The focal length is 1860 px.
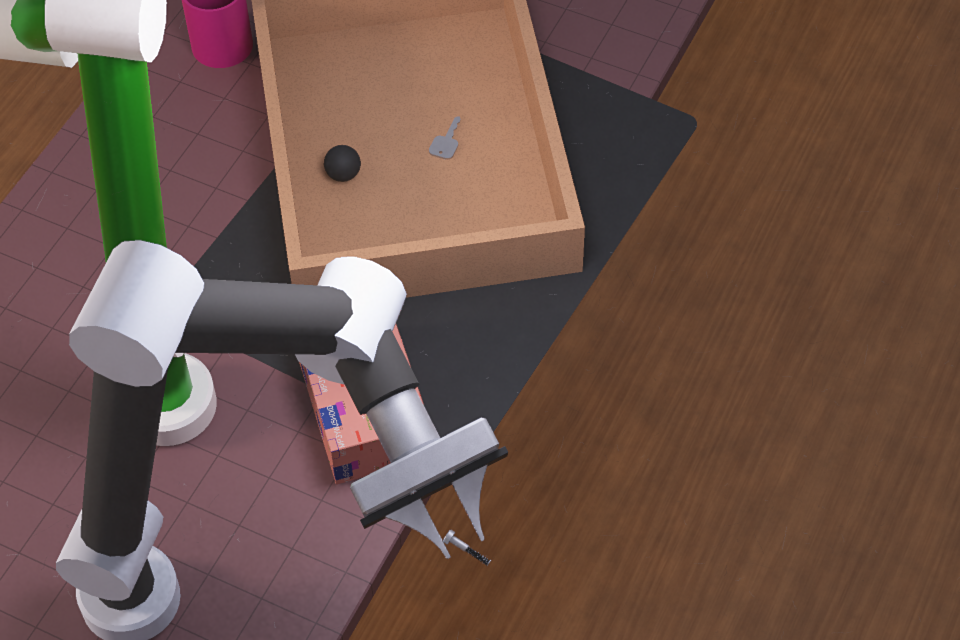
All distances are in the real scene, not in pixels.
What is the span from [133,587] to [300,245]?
1.547ft

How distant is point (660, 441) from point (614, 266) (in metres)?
0.311

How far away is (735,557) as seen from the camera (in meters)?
2.505

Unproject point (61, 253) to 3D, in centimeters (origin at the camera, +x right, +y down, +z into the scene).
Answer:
(-44.2, -7.0, 196.2)

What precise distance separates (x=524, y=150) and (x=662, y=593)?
2.406ft

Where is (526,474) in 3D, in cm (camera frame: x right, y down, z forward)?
(6.5, 21.5, 258.3)

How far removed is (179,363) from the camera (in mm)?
1764

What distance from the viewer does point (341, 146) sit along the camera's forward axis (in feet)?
6.522

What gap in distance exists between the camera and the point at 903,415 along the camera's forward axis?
263.0cm

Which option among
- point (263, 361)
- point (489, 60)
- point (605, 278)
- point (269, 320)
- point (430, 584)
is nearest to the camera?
point (269, 320)

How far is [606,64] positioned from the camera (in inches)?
82.91

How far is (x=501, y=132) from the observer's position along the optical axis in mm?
2046

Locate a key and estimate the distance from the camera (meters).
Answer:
(445,143), 2.034 meters

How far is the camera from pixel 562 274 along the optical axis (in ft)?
6.355

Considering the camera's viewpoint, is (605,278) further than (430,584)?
Yes

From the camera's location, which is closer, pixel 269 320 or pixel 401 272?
pixel 269 320

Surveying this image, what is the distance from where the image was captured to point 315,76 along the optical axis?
2.097 metres

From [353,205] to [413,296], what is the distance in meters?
0.136
